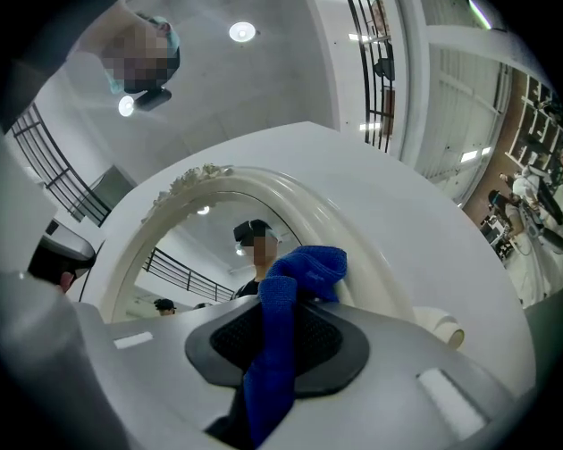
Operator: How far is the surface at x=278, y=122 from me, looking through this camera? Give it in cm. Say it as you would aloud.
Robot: Three hundred forty-five centimetres.
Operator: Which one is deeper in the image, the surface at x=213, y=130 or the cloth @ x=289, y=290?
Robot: The surface at x=213, y=130.
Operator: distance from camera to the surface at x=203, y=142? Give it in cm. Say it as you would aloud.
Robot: Three hundred thirty-seven centimetres.
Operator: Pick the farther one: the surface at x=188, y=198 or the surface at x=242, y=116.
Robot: The surface at x=242, y=116.
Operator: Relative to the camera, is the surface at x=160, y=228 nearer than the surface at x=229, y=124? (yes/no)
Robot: Yes.
